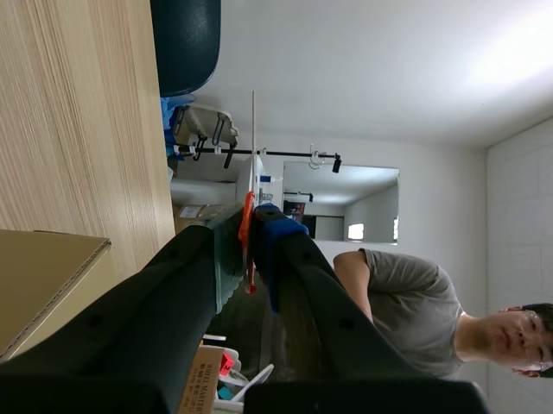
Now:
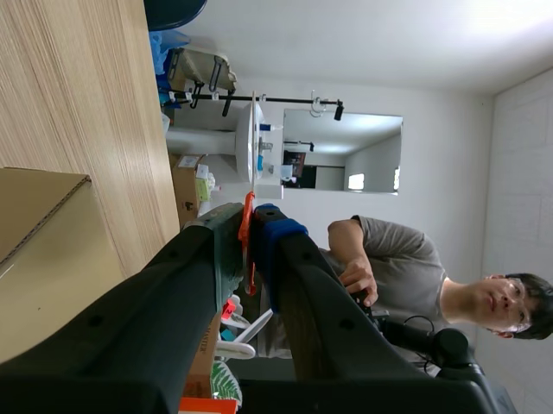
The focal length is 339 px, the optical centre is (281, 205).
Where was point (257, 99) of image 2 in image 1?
[258, 153]
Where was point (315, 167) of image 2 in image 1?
[315, 217]
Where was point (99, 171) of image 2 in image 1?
[108, 227]
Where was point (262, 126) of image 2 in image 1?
[262, 177]
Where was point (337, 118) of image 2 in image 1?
[335, 170]
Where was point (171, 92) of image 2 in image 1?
[175, 146]
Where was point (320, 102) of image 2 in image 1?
[318, 155]
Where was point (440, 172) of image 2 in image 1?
[438, 222]
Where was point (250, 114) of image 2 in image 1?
[250, 166]
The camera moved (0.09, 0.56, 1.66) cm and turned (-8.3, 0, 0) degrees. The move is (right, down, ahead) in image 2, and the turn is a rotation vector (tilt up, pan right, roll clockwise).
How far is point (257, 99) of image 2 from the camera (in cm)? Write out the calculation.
Same point in image 1: (258, 153)
Lens distortion: small
Without the rotation = (258, 153) rotated by (8.3, 0, 0) degrees = (257, 101)
Disparity in y = 101 - 99 = 2 px, too small to triangulate
Depth by eye ≈ 180.8 cm
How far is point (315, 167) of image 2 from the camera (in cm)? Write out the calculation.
Same point in image 1: (315, 217)
Lens distortion: small
Without the rotation = (315, 217) rotated by (8.3, 0, 0) degrees = (315, 168)
Disparity in y = 168 - 167 = 1 px, too small to triangulate
Depth by eye ≈ 266.1 cm
